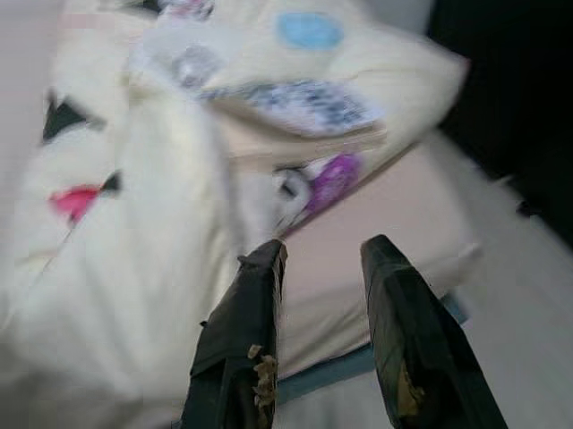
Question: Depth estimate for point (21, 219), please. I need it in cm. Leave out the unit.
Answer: 37.9

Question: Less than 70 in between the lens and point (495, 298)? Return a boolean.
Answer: True

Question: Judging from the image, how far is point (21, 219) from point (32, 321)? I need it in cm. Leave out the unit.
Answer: 14.2

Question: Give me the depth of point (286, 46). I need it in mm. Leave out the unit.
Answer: 510

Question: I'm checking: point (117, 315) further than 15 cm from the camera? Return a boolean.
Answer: True

